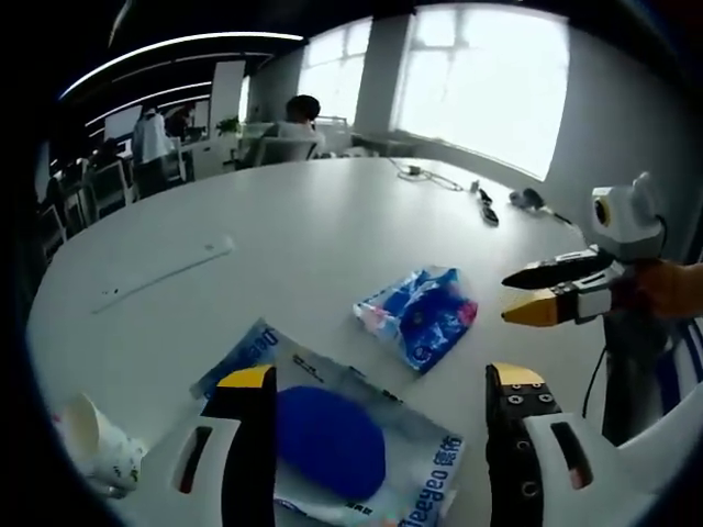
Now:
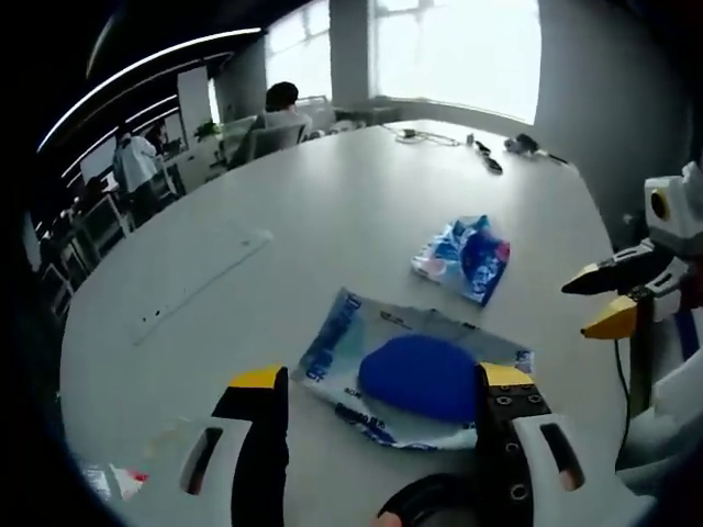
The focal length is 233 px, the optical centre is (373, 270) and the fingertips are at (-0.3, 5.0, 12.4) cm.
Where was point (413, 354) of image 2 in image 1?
[317, 409]
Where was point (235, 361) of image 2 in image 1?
[157, 365]
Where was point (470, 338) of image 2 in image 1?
[388, 409]
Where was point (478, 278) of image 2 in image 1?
[425, 340]
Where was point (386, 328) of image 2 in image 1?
[296, 374]
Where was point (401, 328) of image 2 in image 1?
[312, 378]
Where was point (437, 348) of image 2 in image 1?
[345, 411]
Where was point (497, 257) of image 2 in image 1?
[458, 319]
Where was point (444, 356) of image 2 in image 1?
[350, 421]
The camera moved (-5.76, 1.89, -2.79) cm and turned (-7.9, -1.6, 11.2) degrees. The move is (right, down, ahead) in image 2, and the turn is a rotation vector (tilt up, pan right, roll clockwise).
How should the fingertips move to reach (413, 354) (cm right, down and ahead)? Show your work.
In image 1: (317, 409)
Lens distortion: too large to triangulate
Depth ≈ 19.9 cm
Right of the camera ≈ 3.6 cm
Down from the camera ≈ 7.5 cm
Offset = (right, down, depth) - fingertips = (3.6, 7.5, 19.9) - (-0.3, 5.0, 12.4) = (3.9, 2.5, 7.5) cm
Is that point where the fingertips would close? no
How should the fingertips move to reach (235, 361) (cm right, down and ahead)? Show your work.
In image 1: (157, 365)
Lens distortion: too large to triangulate
Depth ≈ 20.1 cm
Right of the camera ≈ -14.6 cm
Down from the camera ≈ 9.6 cm
Offset = (right, down, depth) - fingertips = (-14.6, 9.6, 20.1) - (-0.3, 5.0, 12.4) = (-14.3, 4.6, 7.7) cm
Is that point where the fingertips would close? no
